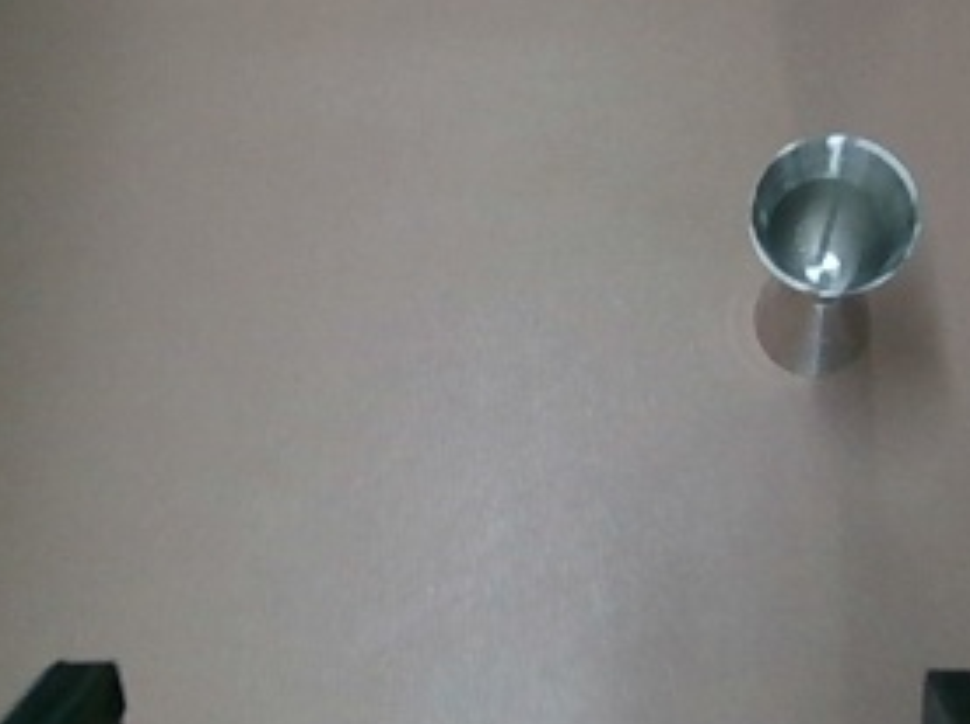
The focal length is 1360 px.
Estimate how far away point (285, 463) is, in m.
0.472
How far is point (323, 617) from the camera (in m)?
0.452
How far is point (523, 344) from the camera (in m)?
0.482
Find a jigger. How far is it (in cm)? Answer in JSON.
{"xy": [831, 208], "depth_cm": 39.9}
